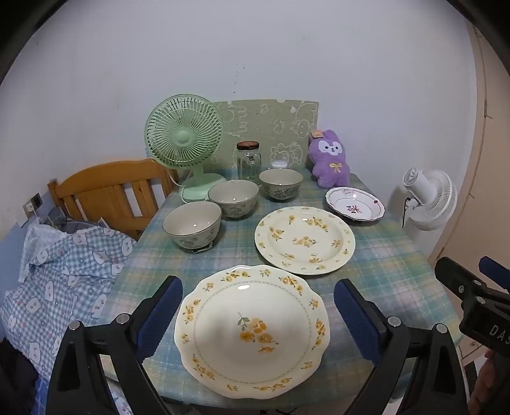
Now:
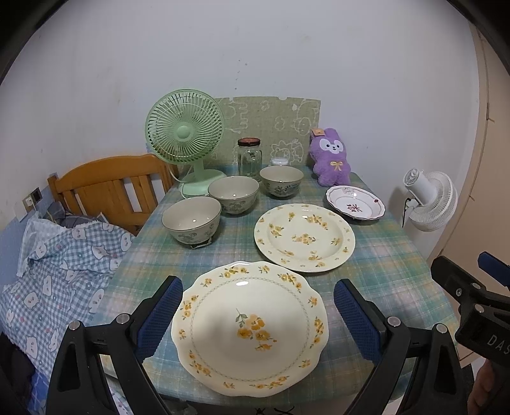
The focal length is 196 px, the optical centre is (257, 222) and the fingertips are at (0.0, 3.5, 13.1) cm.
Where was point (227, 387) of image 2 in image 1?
[230, 389]
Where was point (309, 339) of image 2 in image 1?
[311, 341]
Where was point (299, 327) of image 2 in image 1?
[301, 329]
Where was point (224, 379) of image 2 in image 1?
[227, 381]
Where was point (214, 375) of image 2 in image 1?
[217, 378]
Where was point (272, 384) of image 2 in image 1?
[275, 386]
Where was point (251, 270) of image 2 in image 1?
[252, 274]
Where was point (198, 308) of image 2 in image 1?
[201, 312]
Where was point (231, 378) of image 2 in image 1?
[235, 380]
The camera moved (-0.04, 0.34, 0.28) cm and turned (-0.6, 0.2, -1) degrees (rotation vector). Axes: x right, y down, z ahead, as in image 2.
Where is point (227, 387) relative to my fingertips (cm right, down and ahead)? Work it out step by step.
Match in image 1: (230, 389)
Lens distortion: too large to triangulate
Depth ≈ 16.5 cm
Right of the camera ≈ -3.5 cm
Down from the camera ≈ 18.9 cm
Offset = (right, down, depth) - fingertips = (-3.5, 18.9, 16.5) - (0.0, 3.5, 13.1) = (-3.5, 15.4, 3.4) cm
Between the fingers? no
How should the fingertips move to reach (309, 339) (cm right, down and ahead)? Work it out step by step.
Match in image 1: (311, 341)
Lens distortion: too large to triangulate
Depth ≈ 22.0 cm
Right of the camera ≈ 6.9 cm
Down from the camera ≈ 15.4 cm
Offset = (right, down, depth) - fingertips = (6.9, 15.4, 22.0) - (0.0, 3.5, 13.1) = (6.9, 11.9, 8.9) cm
Between the fingers? no
